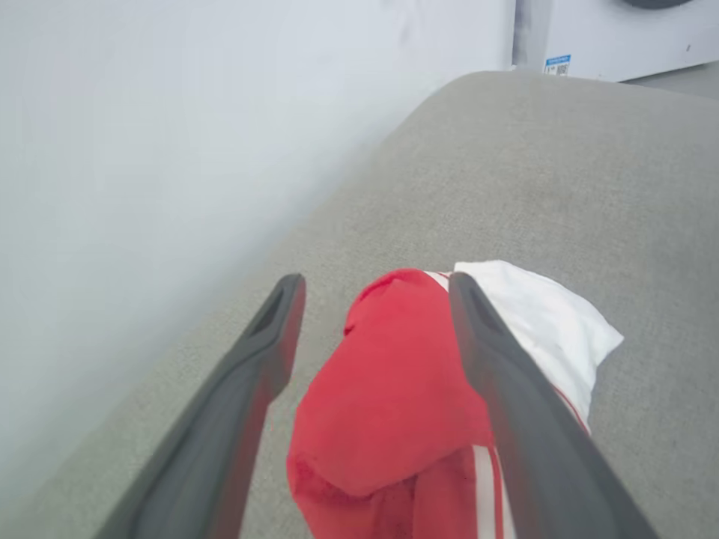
> Estimate how far the surface at column 56, row 187 lies from the surface at column 537, row 314 in the physical scene. (Unit: inches)
approx. 18 in
> Given the surface at column 347, row 360 and the surface at column 0, row 357, return the one farther from the camera.
the surface at column 0, row 357
> Tell me if the surface at column 325, row 139 is beyond 56 in from the camera.
no
> Let me know how far beyond the surface at column 365, row 386 the surface at column 56, row 187 sits along the viewing direction. (Unit: inches)
approx. 7 in
> Let me know the depth of the surface at column 537, row 314. (Unit: inches)
approx. 10 in
> what is distance between the surface at column 365, row 386 and the surface at column 325, row 139
(Unit: inches)
approx. 20 in
